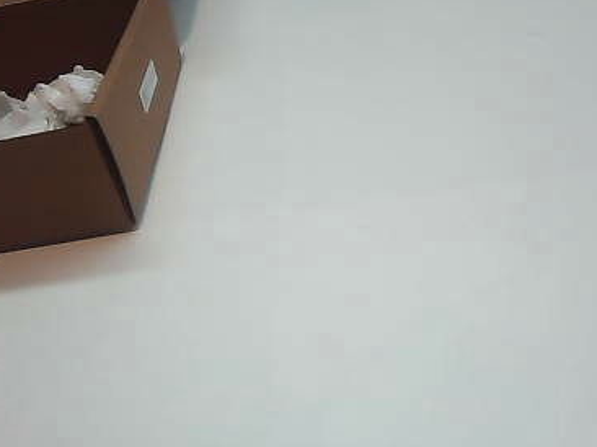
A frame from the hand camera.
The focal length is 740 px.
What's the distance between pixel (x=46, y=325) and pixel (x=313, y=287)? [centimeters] I get 11.6 cm.
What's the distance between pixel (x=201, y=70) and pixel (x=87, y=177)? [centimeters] I get 17.1 cm.
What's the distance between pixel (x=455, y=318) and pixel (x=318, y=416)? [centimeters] I get 6.3 cm.
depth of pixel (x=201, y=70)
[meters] Roughly 0.485 m.
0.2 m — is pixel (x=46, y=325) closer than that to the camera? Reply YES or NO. NO
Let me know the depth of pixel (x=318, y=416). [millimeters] 250 mm or so.
